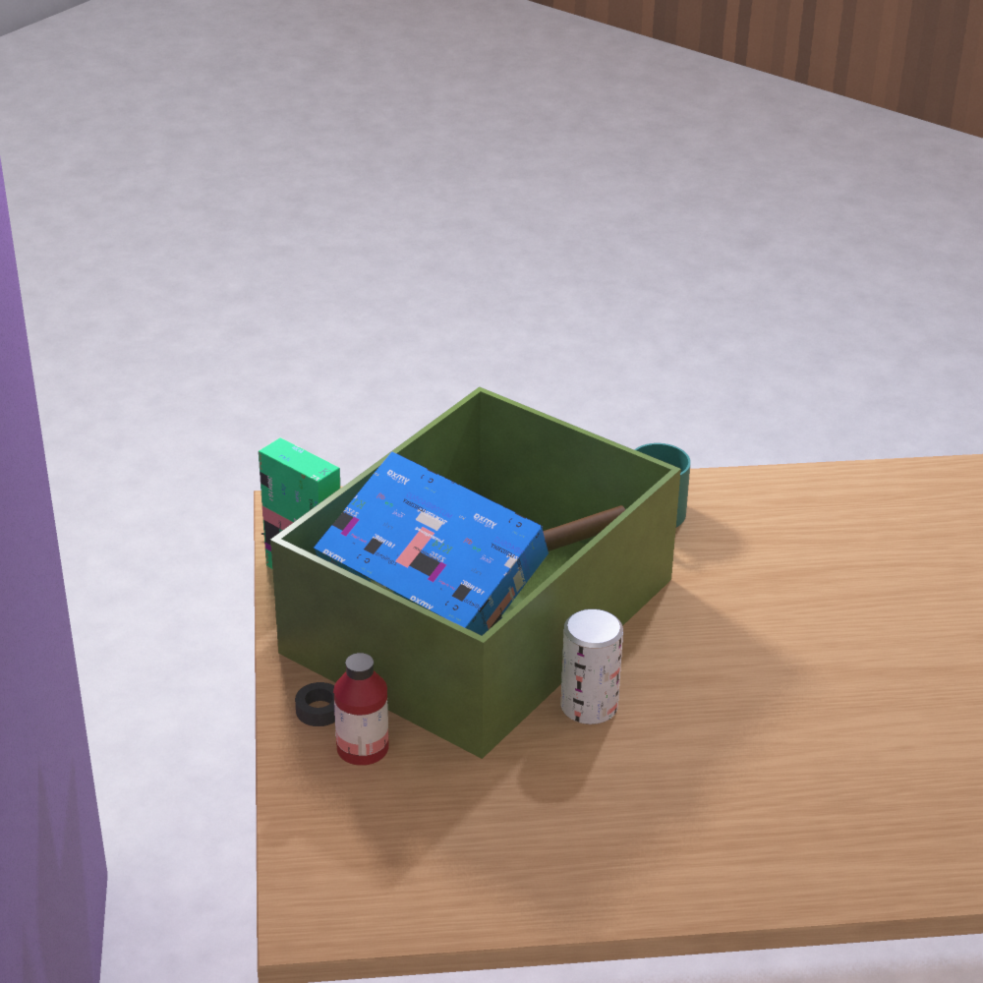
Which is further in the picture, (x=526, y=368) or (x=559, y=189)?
(x=559, y=189)

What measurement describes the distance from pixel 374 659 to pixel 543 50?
3.621 m

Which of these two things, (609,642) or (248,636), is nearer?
(609,642)

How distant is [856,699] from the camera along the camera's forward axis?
2.268 m

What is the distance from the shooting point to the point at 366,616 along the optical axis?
2183mm

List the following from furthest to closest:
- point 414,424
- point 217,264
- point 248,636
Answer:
1. point 217,264
2. point 414,424
3. point 248,636

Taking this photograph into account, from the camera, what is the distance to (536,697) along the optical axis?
7.348 ft

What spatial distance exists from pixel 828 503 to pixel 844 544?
3.44 inches

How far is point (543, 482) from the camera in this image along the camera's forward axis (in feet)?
8.159

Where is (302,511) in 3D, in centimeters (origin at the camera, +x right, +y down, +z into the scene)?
(-22.7, 2.4, 235.1)

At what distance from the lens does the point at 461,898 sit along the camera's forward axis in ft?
6.607

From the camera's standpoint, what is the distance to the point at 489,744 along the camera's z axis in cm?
218.2

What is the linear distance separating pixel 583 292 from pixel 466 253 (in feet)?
1.050

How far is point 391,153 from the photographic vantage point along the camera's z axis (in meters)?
4.990

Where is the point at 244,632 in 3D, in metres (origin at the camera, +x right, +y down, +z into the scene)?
(-0.437, 0.250, 3.461)

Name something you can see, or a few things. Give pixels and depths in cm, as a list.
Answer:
- bottle (361,713): 212.4 cm
- can (591,666): 217.2 cm

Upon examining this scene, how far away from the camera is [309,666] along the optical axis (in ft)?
7.536

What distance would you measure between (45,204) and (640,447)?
8.645 ft
